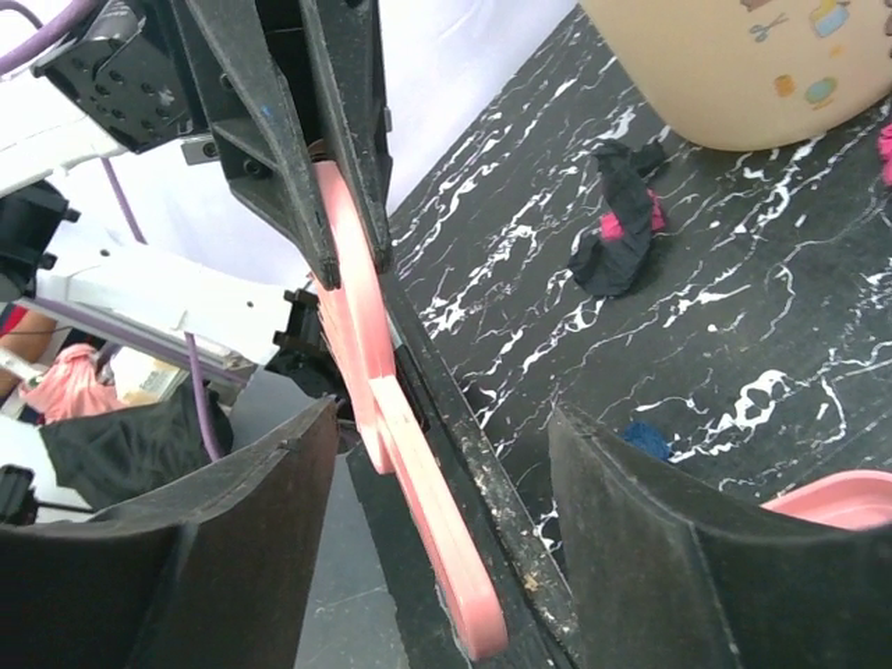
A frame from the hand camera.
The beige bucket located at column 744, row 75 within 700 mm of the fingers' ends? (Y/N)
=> Y.
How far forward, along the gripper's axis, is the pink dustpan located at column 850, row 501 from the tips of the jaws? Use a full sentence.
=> The approach depth from the fingertips to the pink dustpan located at column 850, row 501 is about 40 mm.
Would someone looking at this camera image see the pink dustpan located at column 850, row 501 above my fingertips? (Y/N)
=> N.
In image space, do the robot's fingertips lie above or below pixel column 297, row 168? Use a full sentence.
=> In the photo, the robot's fingertips are below pixel column 297, row 168.
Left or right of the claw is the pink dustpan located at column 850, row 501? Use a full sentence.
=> In the photo, the pink dustpan located at column 850, row 501 is found to the right of the gripper.
